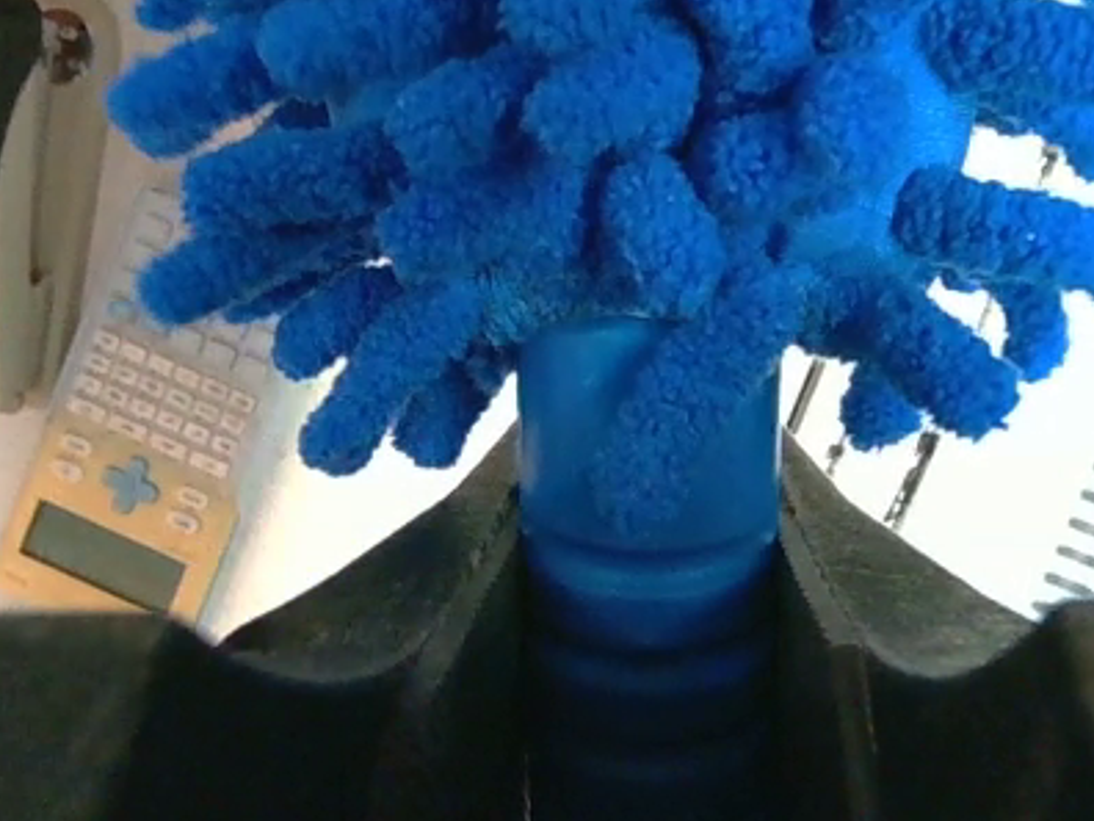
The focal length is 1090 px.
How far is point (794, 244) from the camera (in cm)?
8.3
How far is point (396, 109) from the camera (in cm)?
7.8
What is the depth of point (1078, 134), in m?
0.093
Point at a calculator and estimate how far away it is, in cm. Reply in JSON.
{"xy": [122, 523], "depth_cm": 39.0}
